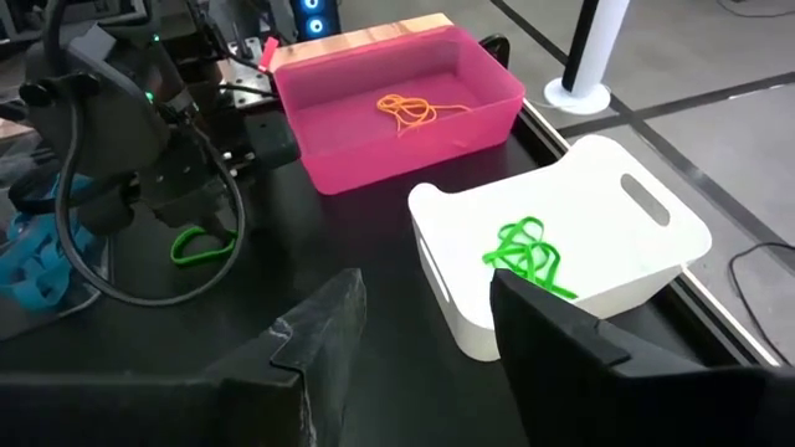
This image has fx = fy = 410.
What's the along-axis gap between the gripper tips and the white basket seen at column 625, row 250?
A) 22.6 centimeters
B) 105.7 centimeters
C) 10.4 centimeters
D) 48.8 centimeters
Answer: A
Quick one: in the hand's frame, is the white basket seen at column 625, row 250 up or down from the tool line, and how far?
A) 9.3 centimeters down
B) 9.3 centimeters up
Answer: A
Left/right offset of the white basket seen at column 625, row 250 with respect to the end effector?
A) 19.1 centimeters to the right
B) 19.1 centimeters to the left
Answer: A
